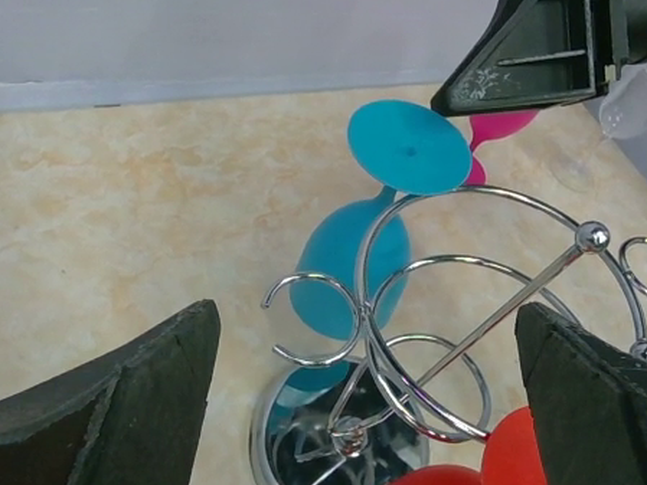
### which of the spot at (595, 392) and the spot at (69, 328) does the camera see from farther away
spot at (69, 328)

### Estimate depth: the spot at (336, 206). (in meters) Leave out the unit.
0.604

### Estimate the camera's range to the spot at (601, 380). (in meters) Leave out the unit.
0.092

